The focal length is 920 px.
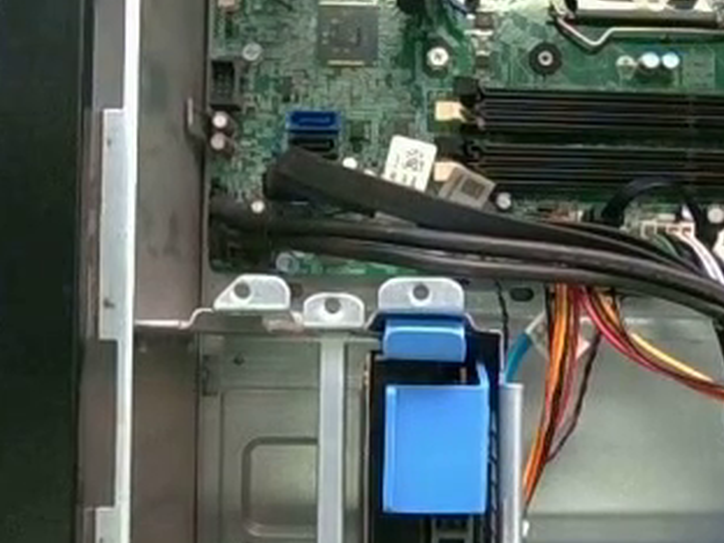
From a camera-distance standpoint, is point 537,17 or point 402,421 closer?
point 402,421

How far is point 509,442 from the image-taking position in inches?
7.59

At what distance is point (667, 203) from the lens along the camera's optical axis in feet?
1.04

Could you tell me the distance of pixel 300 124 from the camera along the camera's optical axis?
33.2 cm

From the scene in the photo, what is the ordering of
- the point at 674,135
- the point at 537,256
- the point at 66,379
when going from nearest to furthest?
the point at 66,379 → the point at 537,256 → the point at 674,135

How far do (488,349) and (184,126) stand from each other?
0.15 meters

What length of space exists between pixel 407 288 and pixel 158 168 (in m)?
0.11

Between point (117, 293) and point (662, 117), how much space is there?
0.711ft

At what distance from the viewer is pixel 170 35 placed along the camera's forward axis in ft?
0.94

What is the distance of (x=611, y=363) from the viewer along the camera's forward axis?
33.8 cm

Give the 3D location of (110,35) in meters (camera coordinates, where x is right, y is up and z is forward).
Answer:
(-0.048, 0.045, 0.185)

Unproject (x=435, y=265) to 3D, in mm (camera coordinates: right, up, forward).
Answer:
(21, 1, 261)

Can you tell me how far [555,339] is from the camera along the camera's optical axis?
268 mm

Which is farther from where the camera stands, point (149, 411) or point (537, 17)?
point (537, 17)

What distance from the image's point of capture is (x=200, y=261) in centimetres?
33.1

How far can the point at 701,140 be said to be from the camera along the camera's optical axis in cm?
32.2

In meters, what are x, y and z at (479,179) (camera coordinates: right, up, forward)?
(0.035, 0.027, 0.271)

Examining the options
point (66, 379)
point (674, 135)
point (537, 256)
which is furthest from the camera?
point (674, 135)

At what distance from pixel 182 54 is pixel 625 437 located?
0.673ft

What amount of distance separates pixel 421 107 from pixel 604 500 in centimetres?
16.0

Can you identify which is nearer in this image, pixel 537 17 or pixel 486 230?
pixel 486 230

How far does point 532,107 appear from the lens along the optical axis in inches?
12.80
